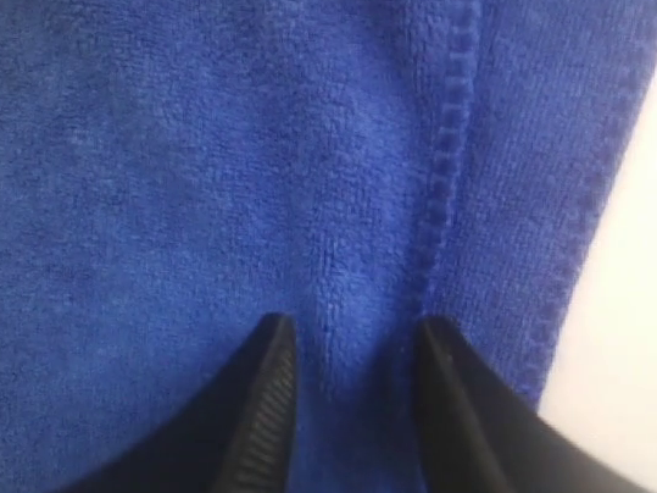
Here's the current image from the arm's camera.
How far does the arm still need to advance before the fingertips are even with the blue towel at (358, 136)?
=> approximately 0.4 inches
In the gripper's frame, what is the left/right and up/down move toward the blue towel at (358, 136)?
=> right by 0.1 inches; up by 1.7 inches
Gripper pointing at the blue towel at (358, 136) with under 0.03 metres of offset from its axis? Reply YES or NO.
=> NO
